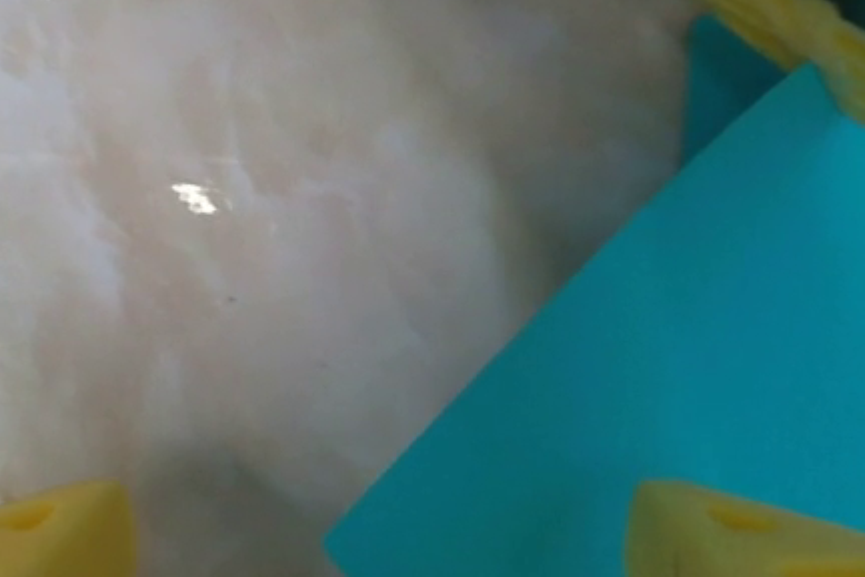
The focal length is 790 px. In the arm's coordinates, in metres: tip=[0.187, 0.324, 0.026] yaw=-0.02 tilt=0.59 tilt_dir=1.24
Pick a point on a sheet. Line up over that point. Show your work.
Sheet: at (697, 391)
Spot straight below the gripper: (354, 483)
Error right in the image ~ 0.052 m
Error up in the image ~ 0.012 m
Image right, in the arm's axes = (cos(yaw), sin(yaw)) = (cos(-0.02), sin(-0.02)) = (1.000, -0.020)
Image up, in the arm's axes = (-sin(yaw), cos(yaw)) = (0.020, 1.000)
Move = error right * image right + error up * image up = 0.052 * (1.000, -0.020) + 0.012 * (0.020, 1.000) = (0.052, 0.011) m
New position = tip + move = (0.187, 0.324) + (0.052, 0.011) = (0.239, 0.335) m
Distance to move = sqrt(0.052**2 + 0.011**2) = 0.053 m
Lined up before the move (within 0.02 m)? 0.053 >= 0.02, so no
